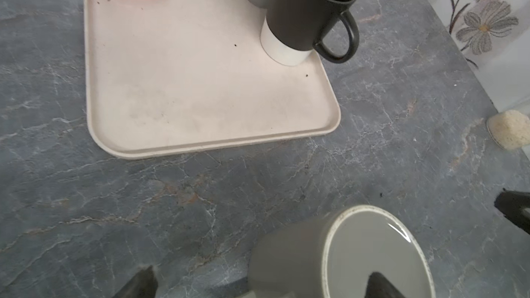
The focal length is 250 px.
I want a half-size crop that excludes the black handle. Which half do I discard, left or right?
right
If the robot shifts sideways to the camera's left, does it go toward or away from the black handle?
away from
